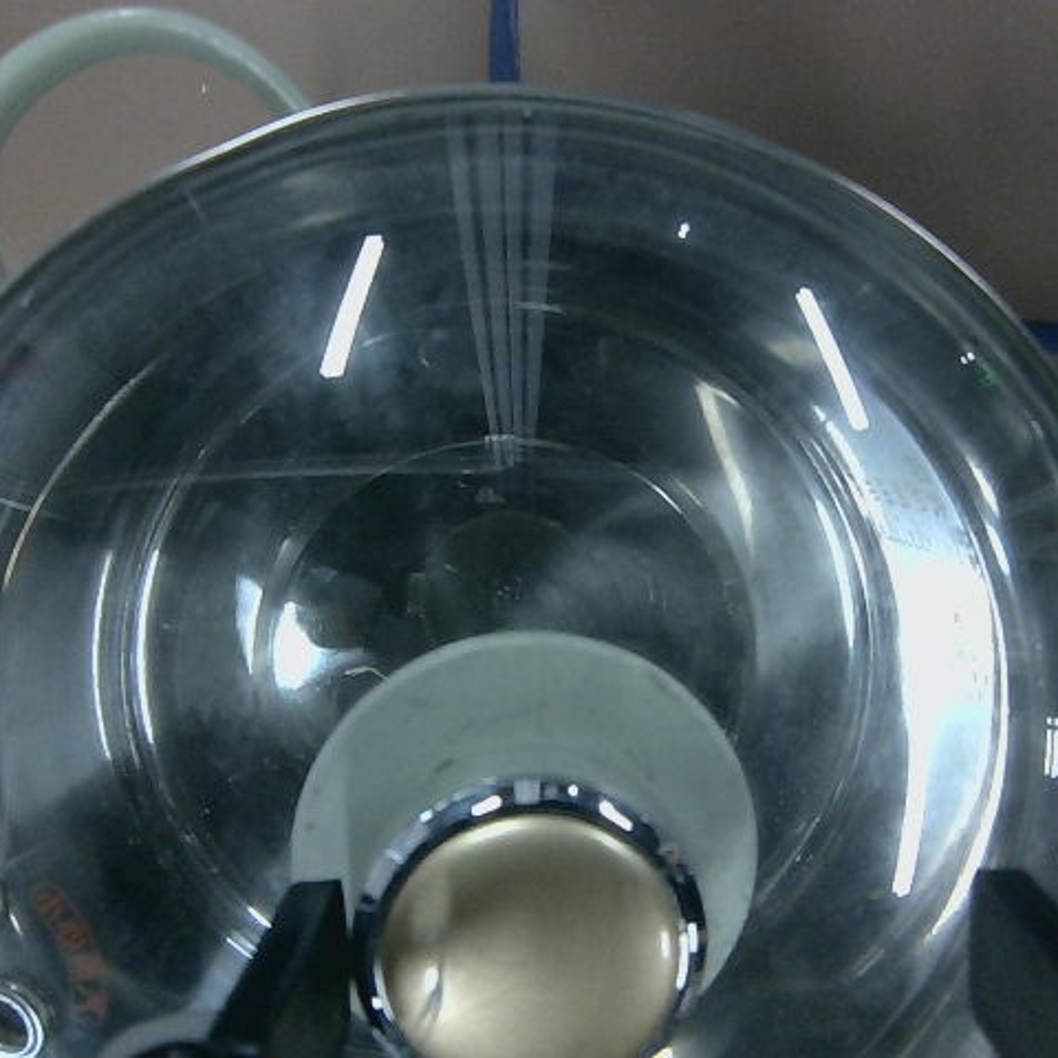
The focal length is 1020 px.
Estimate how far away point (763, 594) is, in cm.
25.0
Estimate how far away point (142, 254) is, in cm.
17.6
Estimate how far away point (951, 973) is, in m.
0.213
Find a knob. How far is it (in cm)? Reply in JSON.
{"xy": [534, 937], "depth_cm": 12.7}
